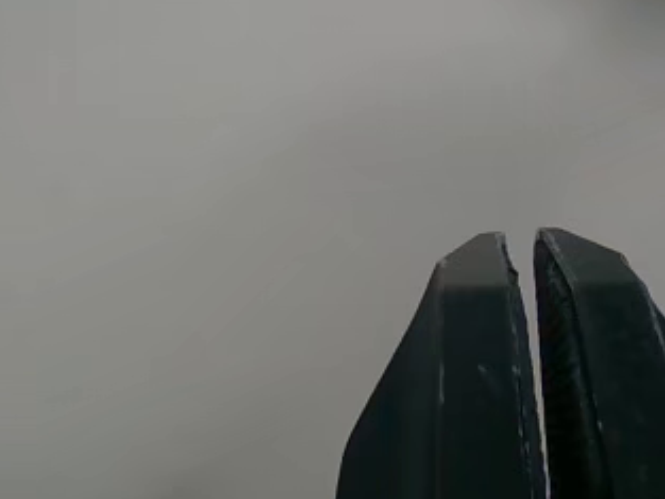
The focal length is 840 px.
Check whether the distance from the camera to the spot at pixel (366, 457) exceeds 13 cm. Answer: no
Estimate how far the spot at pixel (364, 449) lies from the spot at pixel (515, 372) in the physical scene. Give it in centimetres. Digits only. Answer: 1.3
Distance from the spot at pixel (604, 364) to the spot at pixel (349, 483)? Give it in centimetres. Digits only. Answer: 2.2
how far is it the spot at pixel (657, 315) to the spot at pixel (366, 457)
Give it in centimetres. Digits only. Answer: 2.8
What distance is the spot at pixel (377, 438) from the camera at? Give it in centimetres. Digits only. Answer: 6.8
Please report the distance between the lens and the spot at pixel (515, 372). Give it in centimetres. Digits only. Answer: 6.8
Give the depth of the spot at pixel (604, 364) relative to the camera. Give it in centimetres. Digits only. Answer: 6.7
